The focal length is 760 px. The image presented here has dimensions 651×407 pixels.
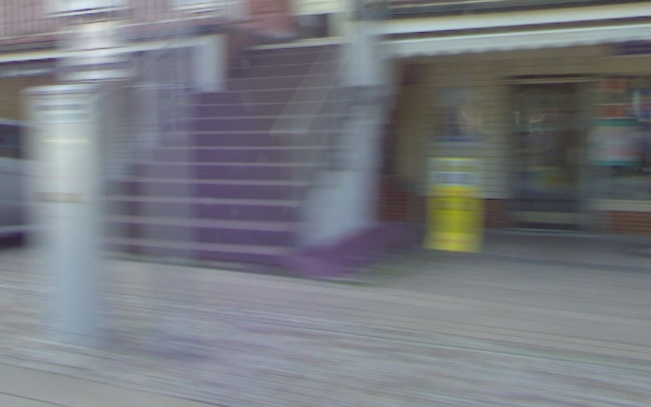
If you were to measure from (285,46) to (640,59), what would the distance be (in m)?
4.74

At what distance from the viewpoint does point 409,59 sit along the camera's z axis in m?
11.5

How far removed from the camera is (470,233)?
10073mm

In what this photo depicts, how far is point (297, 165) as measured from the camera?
8.63 metres

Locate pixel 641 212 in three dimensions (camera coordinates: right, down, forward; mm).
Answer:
(4204, 71, 11447)

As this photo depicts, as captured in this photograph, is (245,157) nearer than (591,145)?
Yes

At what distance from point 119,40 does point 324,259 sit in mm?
3462

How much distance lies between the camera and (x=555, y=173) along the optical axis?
41.1 ft

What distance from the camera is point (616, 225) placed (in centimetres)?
1159

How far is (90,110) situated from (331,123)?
7.80 m

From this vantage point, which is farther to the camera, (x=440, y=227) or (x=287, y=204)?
(x=440, y=227)

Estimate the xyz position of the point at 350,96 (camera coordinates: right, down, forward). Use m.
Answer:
(0.26, -1.13, 8.54)

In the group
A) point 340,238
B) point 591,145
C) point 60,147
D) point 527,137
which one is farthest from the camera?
point 527,137

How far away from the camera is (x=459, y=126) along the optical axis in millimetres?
10215

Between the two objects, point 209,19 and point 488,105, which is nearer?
point 209,19

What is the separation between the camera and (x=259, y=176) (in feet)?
27.8

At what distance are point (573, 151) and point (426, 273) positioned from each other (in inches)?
205

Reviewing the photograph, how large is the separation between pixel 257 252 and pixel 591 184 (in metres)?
6.08

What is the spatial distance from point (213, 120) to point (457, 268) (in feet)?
11.1

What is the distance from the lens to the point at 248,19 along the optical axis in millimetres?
13011

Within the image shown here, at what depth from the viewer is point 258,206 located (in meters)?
7.86

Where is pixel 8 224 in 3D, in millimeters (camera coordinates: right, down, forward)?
(-3800, 273, 8724)

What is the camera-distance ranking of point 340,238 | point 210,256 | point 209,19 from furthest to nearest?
point 209,19 → point 340,238 → point 210,256
